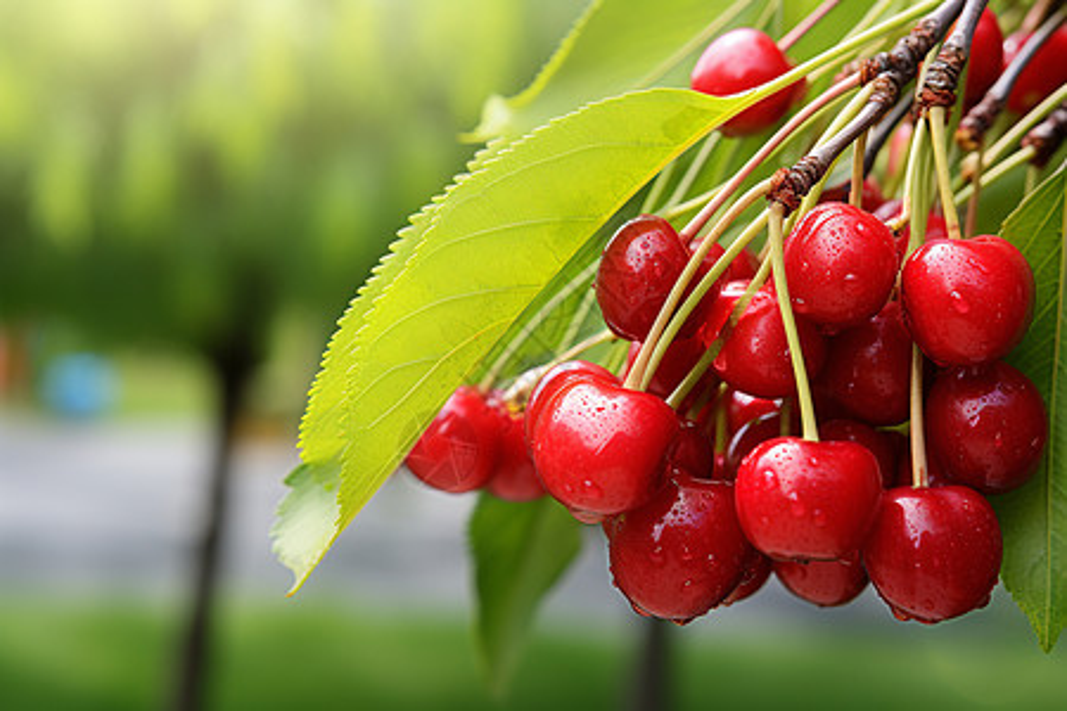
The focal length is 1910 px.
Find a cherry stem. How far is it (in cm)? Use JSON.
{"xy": [790, 323], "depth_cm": 27.1}
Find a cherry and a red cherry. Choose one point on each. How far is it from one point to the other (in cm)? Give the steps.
Cherry: at (679, 551), depth: about 28.2 cm
Red cherry: at (603, 446), depth: about 27.2 cm
Difference across the image: about 2.0 cm
Depth difference = 28.2 - 27.2 = 1.0 cm
Straight-line distance = sqrt(difference across the image^2 + depth difference^2) = sqrt(2.0^2 + 1.0^2) = 2.2 cm
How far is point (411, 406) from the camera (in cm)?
27.5
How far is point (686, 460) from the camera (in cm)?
29.1
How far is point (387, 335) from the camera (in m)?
0.271
